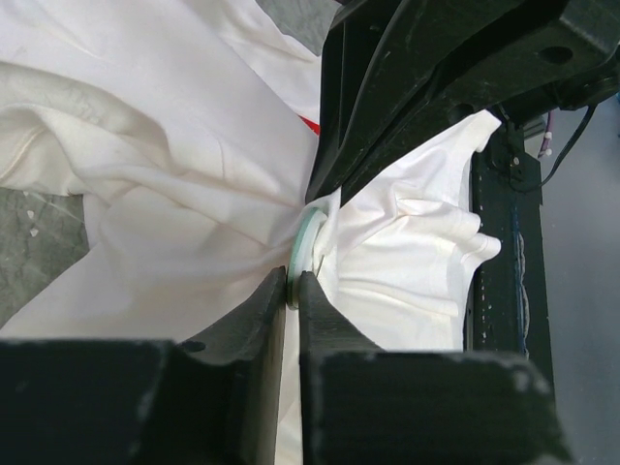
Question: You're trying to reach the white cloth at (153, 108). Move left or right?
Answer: To line up with the white cloth at (153, 108), the gripper must shift left.

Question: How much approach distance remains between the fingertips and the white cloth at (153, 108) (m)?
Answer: The approach depth from the fingertips to the white cloth at (153, 108) is about 0.081 m.

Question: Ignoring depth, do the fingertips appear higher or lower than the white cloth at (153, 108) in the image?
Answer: The fingertips are lower in the image.

